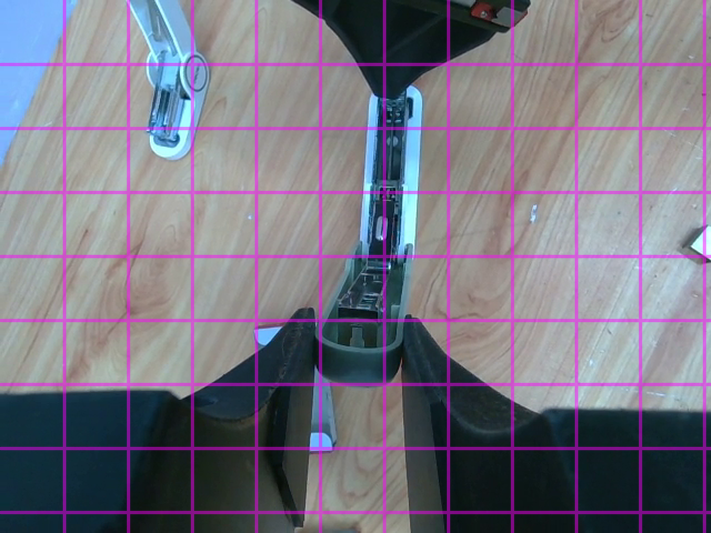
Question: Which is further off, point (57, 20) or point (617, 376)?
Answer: point (57, 20)

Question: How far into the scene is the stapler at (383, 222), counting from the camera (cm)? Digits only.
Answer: 21.1

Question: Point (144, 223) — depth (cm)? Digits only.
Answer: 28.4

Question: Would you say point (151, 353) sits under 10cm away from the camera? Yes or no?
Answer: no

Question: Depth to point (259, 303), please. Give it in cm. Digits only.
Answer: 26.0

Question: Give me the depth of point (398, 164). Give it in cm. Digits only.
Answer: 22.6

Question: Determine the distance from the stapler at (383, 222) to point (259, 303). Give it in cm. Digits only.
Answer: 9.7

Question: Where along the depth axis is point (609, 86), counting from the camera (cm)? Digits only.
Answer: 22.4

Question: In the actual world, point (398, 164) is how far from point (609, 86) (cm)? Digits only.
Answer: 11.8

